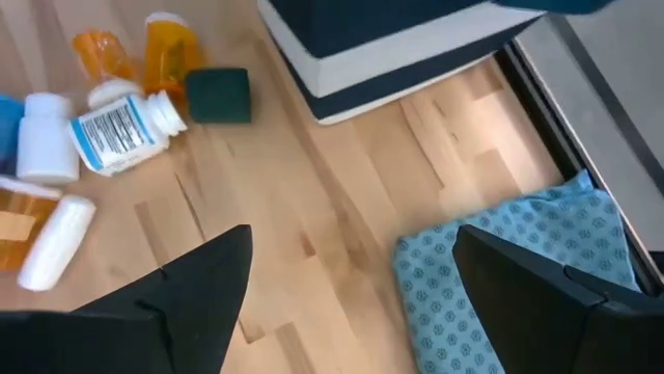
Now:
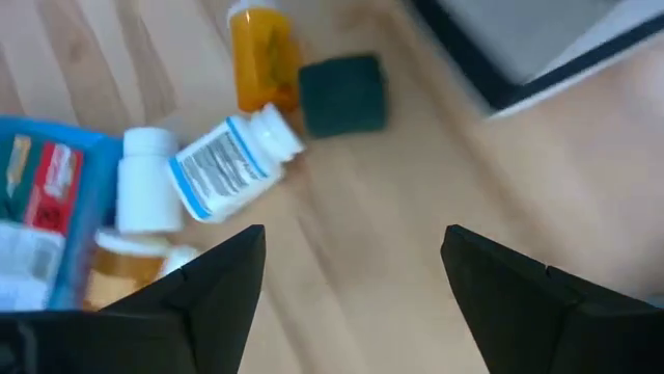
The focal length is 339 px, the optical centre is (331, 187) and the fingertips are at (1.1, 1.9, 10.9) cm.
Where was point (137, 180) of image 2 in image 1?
[38, 134]
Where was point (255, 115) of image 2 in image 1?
[151, 97]
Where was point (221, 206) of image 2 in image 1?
[114, 161]
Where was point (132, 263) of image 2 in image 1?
[28, 200]
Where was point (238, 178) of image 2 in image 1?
[131, 141]
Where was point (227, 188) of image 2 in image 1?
[121, 148]
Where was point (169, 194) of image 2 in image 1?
[68, 147]
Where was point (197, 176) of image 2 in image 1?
[96, 135]
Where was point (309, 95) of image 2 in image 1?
[193, 91]
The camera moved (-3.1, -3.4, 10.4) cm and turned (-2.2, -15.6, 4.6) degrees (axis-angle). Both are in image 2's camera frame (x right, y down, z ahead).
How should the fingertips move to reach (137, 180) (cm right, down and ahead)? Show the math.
Same point in image 1: (38, 134)
Lens distortion: small
Corrected for the turn = (38, 134) rotated by (2.2, 15.6, -4.6) degrees = (167, 147)
Disparity in y = 147 - 180 = -33 px
Pixels from centre = 147 - 187 = -40 px
Depth = (focal length * move down - pixels from centre * move ahead) / disparity = (339 * (-3.4) - (-40) * 10.4) / (-33) = (-1152.6 - (-416)) / (-33) = -736.6 / (-33) = 22.3 cm
Right of the camera = (x - centre x) * depth / focal length = (137 - 331) * 22.3 / 339 = -12.8 cm
Down from the camera = (y - centre y) * depth / focal length = (180 - 187) * 22.3 / 339 = -0.5 cm
Offset = (right, down, depth) - fingertips = (-12.8, -0.5, 22.3) - (1.1, 1.9, 10.9) = (-13.9, -2.4, 11.4) cm
Between the fingers? no
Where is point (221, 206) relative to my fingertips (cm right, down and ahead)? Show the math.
Same point in image 1: (114, 161)
Lens distortion: small
Corrected for the turn = (114, 161) rotated by (2.2, 15.6, -4.6) degrees = (225, 164)
Disparity in y = 164 - 206 = -42 px
Pixels from centre = 164 - 187 = -23 px
Depth = (focal length * move down - pixels from centre * move ahead) / disparity = (339 * (-3.4) - (-23) * 10.4) / (-42) = (-1152.6 - (-239.2)) / (-42) = -913.4 / (-42) = 21.7 cm
Right of the camera = (x - centre x) * depth / focal length = (221 - 331) * 21.7 / 339 = -7.0 cm
Down from the camera = (y - centre y) * depth / focal length = (206 - 187) * 21.7 / 339 = 1.2 cm
Offset = (right, down, depth) - fingertips = (-7.0, 1.2, 21.7) - (1.1, 1.9, 10.9) = (-8.1, -0.7, 10.8) cm
Between the fingers? no
